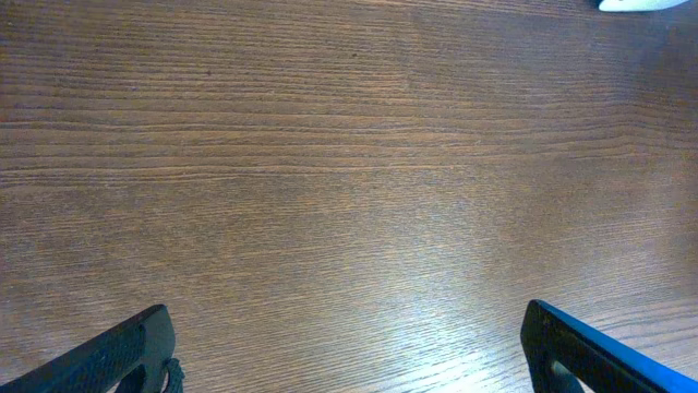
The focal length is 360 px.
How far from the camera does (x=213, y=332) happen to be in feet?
0.671

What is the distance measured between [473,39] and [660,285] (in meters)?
0.268

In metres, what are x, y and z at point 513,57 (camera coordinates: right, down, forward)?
(0.117, -0.100, 0.252)

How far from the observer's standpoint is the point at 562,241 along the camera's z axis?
0.891 feet

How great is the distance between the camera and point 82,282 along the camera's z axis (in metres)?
0.185

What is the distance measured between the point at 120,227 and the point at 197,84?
0.088 meters

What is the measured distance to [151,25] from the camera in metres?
0.188

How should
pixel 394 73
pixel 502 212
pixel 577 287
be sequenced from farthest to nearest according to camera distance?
pixel 577 287 → pixel 502 212 → pixel 394 73

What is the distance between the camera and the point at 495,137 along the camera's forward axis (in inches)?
9.88

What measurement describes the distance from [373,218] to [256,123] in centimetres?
9.2

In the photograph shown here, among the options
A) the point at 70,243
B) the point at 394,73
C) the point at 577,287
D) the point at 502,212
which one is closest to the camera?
the point at 70,243

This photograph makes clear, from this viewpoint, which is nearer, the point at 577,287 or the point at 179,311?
the point at 179,311

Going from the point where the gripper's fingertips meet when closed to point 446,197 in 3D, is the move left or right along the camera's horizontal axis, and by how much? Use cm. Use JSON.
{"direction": "right", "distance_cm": 6.7}

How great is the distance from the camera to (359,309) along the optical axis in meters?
0.229

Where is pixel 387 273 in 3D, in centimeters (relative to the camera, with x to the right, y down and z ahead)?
(2.5, 5.0, 23.3)

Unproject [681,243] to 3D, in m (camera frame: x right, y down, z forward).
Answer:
(0.291, 0.041, 0.308)

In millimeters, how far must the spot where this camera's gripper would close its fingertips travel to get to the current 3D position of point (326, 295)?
131

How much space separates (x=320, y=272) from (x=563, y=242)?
7.52 inches

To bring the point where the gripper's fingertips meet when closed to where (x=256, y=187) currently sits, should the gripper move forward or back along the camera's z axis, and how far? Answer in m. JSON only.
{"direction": "forward", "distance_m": 0.112}

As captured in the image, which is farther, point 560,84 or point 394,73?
point 560,84

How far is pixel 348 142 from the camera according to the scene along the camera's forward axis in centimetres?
22.1

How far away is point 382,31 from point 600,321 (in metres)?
0.284

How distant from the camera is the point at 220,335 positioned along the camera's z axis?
0.206 m

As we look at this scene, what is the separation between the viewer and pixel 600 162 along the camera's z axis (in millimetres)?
279

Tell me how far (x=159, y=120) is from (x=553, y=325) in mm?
200

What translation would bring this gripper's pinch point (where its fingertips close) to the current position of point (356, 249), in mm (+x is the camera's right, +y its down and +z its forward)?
(5, -1, 131)

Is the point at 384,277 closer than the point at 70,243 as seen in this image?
No
